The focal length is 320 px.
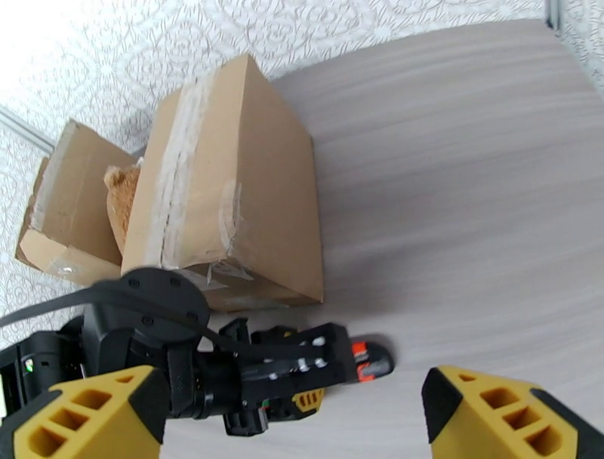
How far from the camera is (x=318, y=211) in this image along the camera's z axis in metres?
0.37

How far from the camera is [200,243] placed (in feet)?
0.71

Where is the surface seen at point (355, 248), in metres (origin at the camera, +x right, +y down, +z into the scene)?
(0.061, 0.019, 0.335)

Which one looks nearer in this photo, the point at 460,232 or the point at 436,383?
the point at 436,383

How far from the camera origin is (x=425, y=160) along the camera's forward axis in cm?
33.1

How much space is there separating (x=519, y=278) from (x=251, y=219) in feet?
0.82

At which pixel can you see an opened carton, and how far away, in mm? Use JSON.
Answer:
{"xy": [57, 204], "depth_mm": 345}

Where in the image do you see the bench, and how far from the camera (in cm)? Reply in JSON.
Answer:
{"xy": [454, 151], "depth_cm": 31.7}

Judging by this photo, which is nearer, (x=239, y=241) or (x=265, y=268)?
(x=239, y=241)

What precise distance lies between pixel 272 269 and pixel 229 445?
24.9 centimetres

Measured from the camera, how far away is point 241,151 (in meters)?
0.24

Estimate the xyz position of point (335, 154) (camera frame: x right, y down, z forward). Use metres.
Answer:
(0.048, -0.097, 0.394)

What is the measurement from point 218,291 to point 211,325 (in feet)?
0.46

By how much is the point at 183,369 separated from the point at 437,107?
38.4 centimetres

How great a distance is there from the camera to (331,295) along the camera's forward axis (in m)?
0.33

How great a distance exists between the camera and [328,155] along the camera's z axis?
1.306 ft

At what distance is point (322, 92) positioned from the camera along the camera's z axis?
45.0cm

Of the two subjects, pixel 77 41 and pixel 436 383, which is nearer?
pixel 436 383

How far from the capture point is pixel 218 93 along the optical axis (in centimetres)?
28.2
